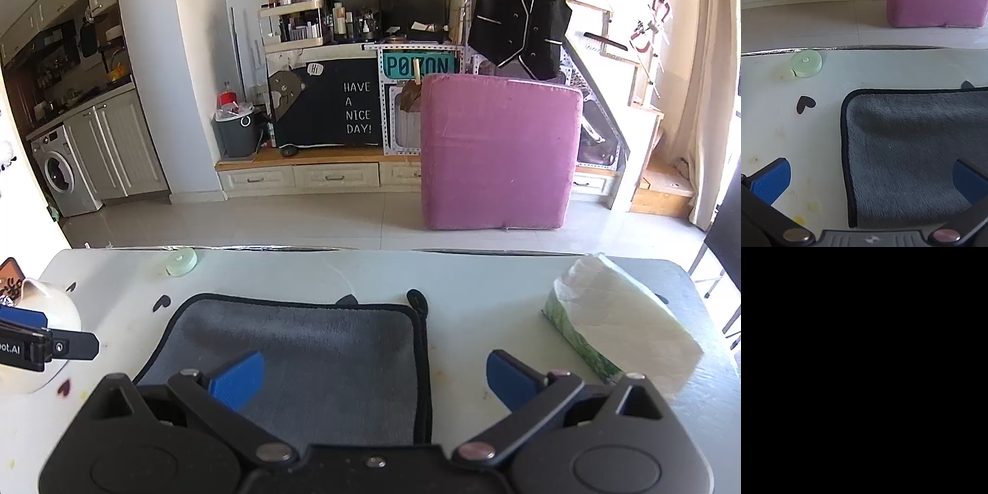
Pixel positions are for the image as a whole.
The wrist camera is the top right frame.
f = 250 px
<question>How wide do my fingers need to spread to hold the green round tape measure at 806,64 (cm)? Just the number.</question>
<answer>5.1</answer>
<question>Please compute the straight-line distance between the white table at 743,112 and the green round tape measure at 806,64. (Unit: cm) Just the number.</question>
<answer>12.3</answer>
<question>Let me know the depth of the white table at 743,112. (Unit: cm) Just the number.</question>
<answer>33.9</answer>
